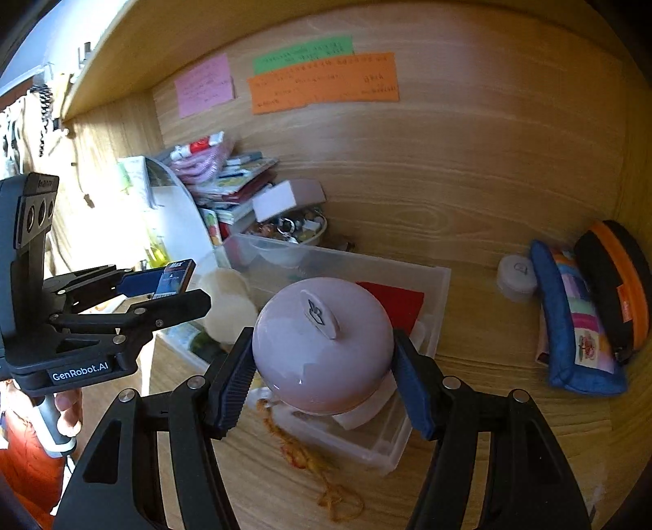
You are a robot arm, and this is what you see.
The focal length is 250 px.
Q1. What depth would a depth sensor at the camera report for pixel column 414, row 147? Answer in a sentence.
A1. It's roughly 258 millimetres from the lens.

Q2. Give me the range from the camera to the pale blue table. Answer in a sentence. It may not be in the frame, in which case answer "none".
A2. none

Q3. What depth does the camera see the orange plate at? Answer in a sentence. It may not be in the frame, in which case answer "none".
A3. none

